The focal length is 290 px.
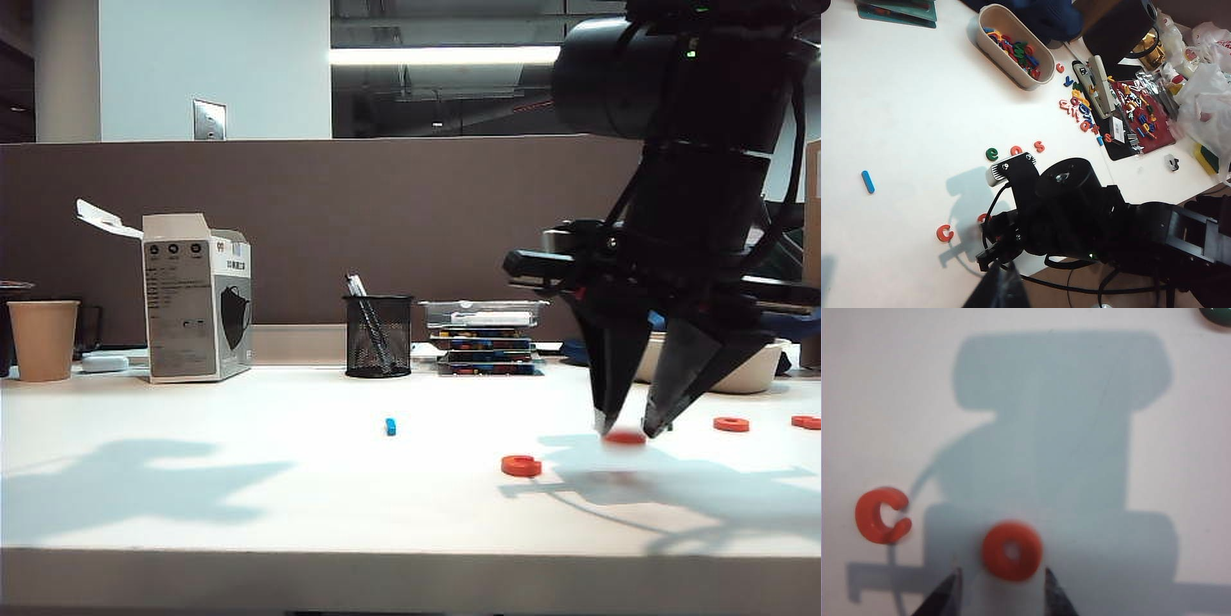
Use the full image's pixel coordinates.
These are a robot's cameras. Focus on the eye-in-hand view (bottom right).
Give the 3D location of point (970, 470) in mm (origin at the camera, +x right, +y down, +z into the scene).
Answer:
(-25, 4, 122)

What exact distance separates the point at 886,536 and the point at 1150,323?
136 millimetres

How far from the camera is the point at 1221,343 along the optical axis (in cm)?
10.7

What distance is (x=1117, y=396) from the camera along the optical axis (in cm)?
11.3

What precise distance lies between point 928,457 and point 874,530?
0.129 ft

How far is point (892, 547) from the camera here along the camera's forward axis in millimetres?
129

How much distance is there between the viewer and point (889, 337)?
119mm

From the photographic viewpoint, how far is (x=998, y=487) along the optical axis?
0.121 meters

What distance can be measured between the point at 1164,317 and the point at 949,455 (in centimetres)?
9.9

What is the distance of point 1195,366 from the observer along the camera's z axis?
0.109 meters

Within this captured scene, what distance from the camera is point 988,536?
0.397ft

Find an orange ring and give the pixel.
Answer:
(1012,550)

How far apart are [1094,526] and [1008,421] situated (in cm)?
5.5

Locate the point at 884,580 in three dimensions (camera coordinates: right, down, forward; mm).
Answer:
(-65, 54, 132)

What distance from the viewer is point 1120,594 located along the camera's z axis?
0.399ft
